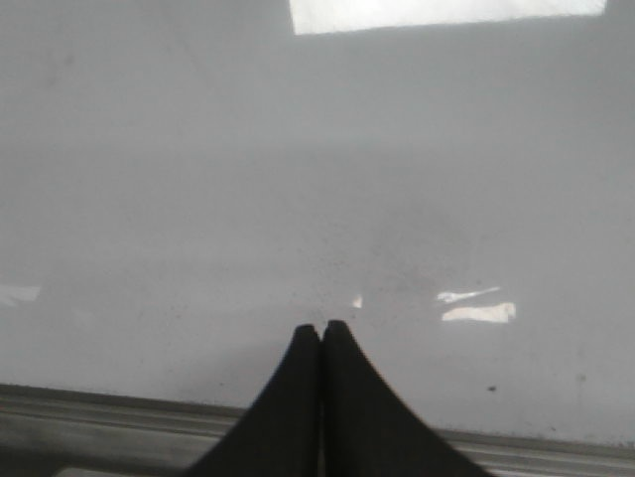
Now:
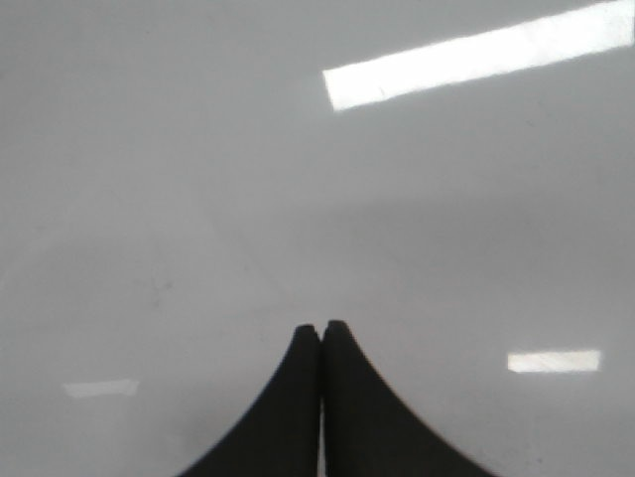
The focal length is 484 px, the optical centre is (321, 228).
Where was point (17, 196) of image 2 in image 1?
out of view
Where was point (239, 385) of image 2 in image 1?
[147, 188]
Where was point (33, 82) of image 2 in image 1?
out of view
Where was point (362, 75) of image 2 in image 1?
out of view
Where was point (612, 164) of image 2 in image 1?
out of view
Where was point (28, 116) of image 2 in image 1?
out of view
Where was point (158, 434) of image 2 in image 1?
[42, 237]
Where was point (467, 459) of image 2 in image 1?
on the gripper
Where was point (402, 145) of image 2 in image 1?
out of view
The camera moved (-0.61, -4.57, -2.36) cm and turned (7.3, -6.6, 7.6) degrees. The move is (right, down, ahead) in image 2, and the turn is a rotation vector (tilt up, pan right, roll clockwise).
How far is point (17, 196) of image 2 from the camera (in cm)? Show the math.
In image 1: out of view, so can't triangulate
Depth by eye ≈ 23.2 cm
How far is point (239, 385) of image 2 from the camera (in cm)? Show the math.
In image 1: (147, 188)
Lens distortion: small
Corrected for the turn = (147, 188) rotated by (-7.3, 6.6, -7.6) degrees = (208, 269)
Disparity in y = 269 − 385 = -116 px
Pixels from centre = 269 − 228 = 41 px
Depth = (focal length × move down − pixels from centre × move ahead) / disparity = (484 × (-4.57) − 41 × (-2.36)) / (-116) = (-2211.88 − (-96.76)) / (-116) = -2115.12 / (-116) = 18.2 cm
